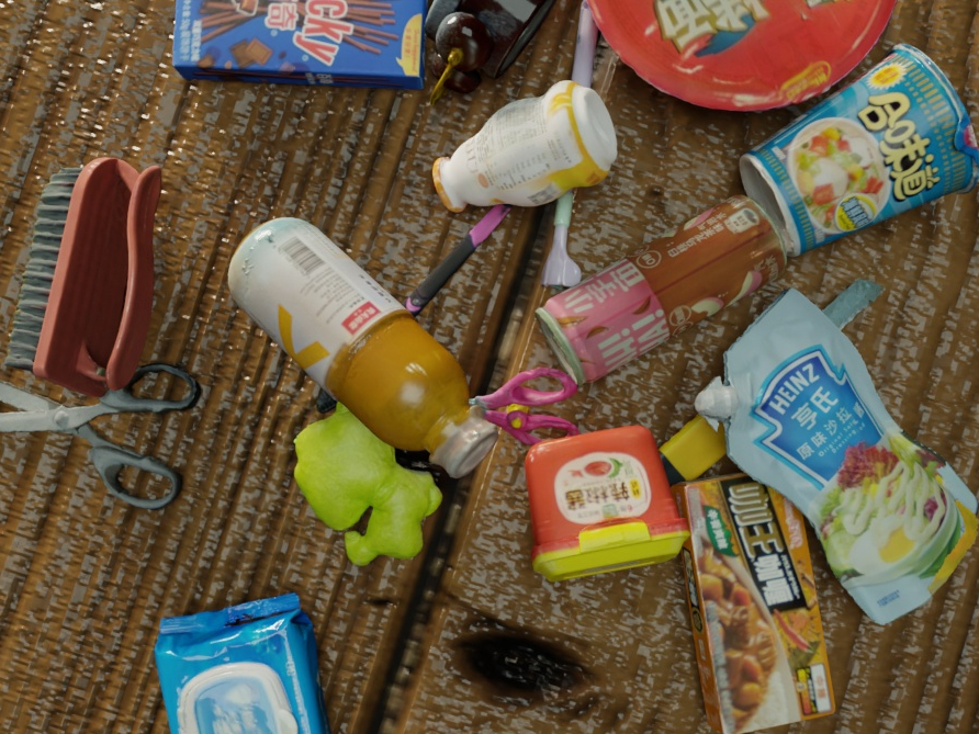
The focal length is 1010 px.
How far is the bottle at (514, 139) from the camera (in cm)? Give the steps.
Edge pixels: (436, 192), (610, 115)
Physical span across the line of sight ≈ 11.4 cm
Apparent span = √((610 - 436)² + (192 - 115)²) = 190 px
Distance = focal length × physical span / apparent span = 1010 × 11.4 / 190 = 60.6 cm
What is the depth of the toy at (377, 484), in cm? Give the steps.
Edge pixels: (315, 421), (417, 554)
Physical span across the line of sight ≈ 10.4 cm
Apparent span = √((417 - 315)² + (554 - 421)²) = 168 px
Distance = focal length × physical span / apparent span = 1010 × 10.4 / 168 = 62.5 cm
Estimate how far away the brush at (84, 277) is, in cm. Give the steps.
Edge pixels: (118, 158), (68, 389)
Physical span across the line of sight ≈ 14.3 cm
Apparent span = √((118 - 68)² + (389 - 158)²) = 236 px
Distance = focal length × physical span / apparent span = 1010 × 14.3 / 236 = 61.2 cm
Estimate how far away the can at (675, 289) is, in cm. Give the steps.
Edge pixels: (553, 352), (774, 227)
Physical span across the line of sight ≈ 15.5 cm
Apparent span = √((774 - 553)² + (352 - 227)²) = 254 px
Distance = focal length × physical span / apparent span = 1010 × 15.5 / 254 = 61.6 cm
